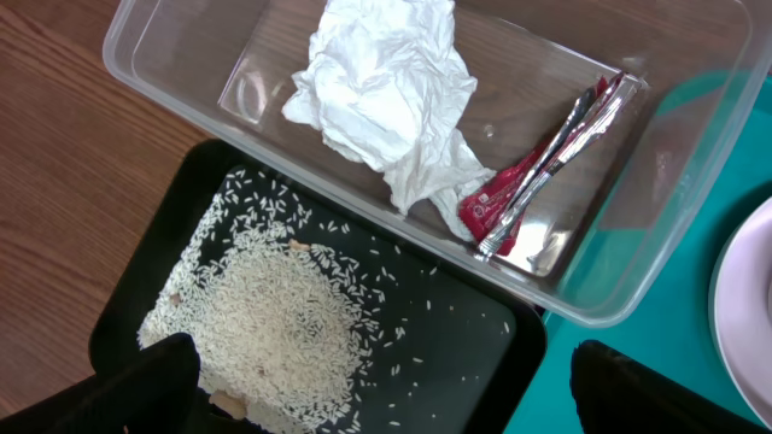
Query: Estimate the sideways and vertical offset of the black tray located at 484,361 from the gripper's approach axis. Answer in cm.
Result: 6.9 centimeters right; 14.0 centimeters down.
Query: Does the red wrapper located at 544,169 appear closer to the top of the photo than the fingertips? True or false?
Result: True.
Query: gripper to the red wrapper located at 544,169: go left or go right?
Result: Right.
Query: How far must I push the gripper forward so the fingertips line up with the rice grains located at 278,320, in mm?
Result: 161 millimeters.
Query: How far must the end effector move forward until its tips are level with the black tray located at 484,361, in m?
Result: 0.133 meters.
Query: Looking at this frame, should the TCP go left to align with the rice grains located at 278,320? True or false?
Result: True.
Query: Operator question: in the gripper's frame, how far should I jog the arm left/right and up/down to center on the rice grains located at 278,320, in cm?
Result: 8.2 centimeters left; 12.7 centimeters down.
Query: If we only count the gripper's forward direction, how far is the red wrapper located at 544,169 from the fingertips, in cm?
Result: 15.5 centimeters.
